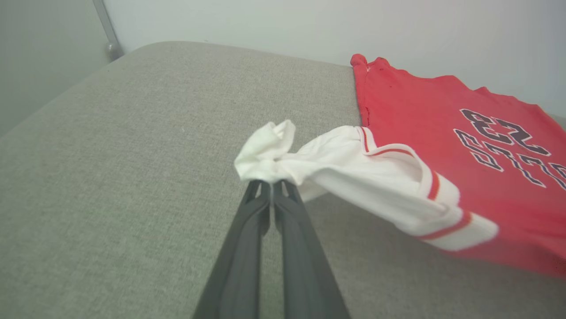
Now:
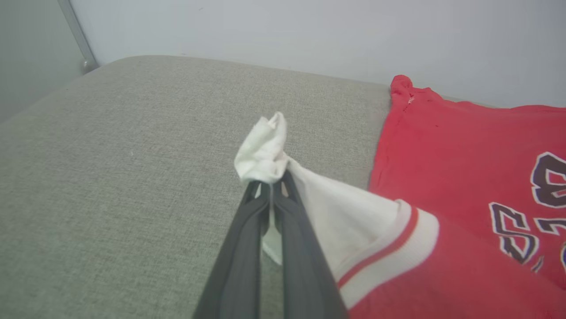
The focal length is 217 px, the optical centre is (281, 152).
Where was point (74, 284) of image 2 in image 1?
[150, 234]
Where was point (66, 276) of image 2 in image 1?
[143, 227]
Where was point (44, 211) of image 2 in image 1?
[114, 175]
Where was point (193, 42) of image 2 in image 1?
[215, 29]
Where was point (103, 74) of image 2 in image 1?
[140, 58]
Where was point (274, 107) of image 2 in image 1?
[303, 94]
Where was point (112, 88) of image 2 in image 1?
[152, 71]
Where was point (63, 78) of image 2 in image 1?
[90, 60]
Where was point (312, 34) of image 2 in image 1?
[333, 25]
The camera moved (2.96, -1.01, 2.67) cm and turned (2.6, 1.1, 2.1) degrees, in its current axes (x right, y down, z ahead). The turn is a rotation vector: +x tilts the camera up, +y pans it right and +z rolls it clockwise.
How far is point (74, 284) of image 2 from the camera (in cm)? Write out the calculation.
Same point in image 1: (150, 234)
Lens distortion: too large to triangulate
Estimated depth ≈ 12.1 cm
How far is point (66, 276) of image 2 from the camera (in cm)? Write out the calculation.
Same point in image 1: (143, 227)
Lens distortion: too large to triangulate
Estimated depth ≈ 12.3 cm
